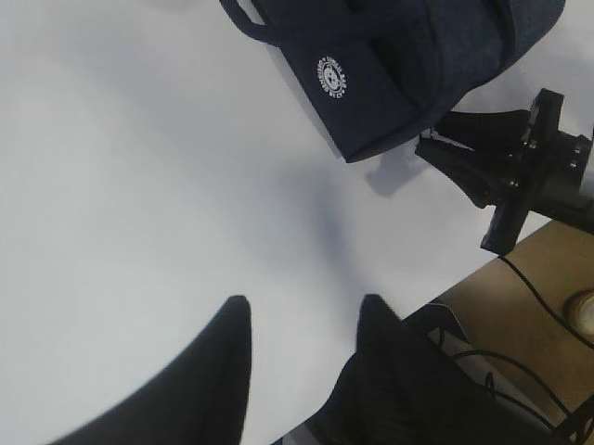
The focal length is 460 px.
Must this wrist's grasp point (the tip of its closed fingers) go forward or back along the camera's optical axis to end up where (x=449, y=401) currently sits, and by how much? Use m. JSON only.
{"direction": "back", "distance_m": 0.047}

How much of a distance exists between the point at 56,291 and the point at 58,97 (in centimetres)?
16.5

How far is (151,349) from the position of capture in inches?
15.46

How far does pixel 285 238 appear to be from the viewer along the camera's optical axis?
0.425m

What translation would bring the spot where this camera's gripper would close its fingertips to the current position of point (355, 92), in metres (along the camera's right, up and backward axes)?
(0.042, 0.125, -0.235)

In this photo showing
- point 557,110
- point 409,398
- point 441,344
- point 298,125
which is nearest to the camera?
point 409,398

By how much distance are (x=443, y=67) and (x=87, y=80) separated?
29.7cm

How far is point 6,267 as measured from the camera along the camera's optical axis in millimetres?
375

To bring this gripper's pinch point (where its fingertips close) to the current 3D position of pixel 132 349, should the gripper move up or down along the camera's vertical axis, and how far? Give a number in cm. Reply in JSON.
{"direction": "down", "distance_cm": 8.6}

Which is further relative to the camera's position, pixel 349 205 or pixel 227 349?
pixel 349 205

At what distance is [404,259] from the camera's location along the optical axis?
448 millimetres

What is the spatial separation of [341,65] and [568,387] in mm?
1463

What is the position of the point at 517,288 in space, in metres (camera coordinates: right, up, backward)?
(0.663, -0.245, -1.385)

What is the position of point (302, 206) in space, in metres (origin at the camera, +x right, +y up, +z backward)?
(0.005, 0.001, -0.431)

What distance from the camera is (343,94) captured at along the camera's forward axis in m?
0.364

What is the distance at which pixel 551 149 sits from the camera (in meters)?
0.303

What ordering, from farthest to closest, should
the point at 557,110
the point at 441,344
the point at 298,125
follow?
the point at 441,344 > the point at 298,125 > the point at 557,110

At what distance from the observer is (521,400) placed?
749 mm

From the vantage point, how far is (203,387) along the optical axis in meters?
0.076

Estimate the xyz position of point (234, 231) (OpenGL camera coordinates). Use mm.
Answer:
(-57, -22, -416)

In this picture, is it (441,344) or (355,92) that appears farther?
(441,344)

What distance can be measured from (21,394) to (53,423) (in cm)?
3.4

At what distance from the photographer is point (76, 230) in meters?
0.389

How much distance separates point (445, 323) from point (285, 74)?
36.65 inches

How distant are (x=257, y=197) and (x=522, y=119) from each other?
0.741 ft

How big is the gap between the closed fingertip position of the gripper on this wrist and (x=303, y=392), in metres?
0.325

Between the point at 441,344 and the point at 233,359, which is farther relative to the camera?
the point at 441,344
